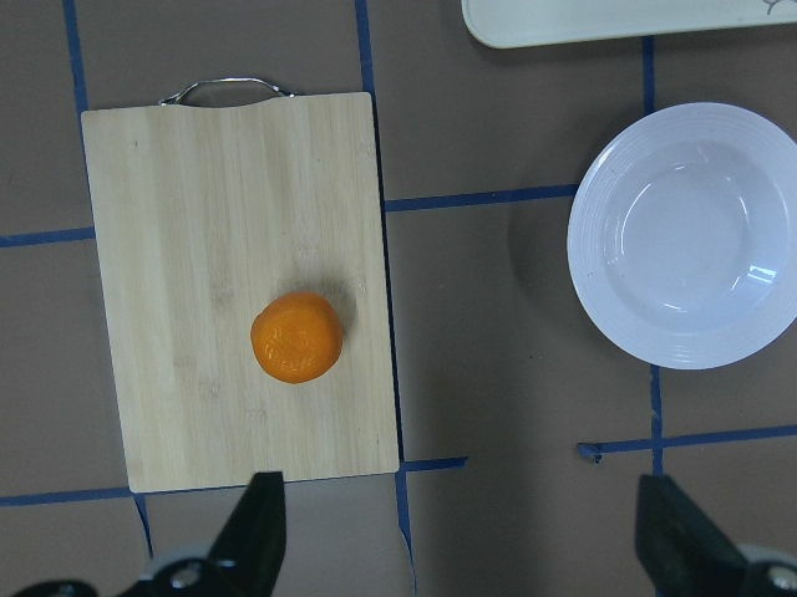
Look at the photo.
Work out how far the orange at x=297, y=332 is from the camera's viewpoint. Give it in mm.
439 millimetres

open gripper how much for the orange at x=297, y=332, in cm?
6.9 centimetres

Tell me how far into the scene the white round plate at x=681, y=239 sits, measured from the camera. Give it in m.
0.508 metres

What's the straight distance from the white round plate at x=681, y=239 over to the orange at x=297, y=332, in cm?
34.3 centimetres

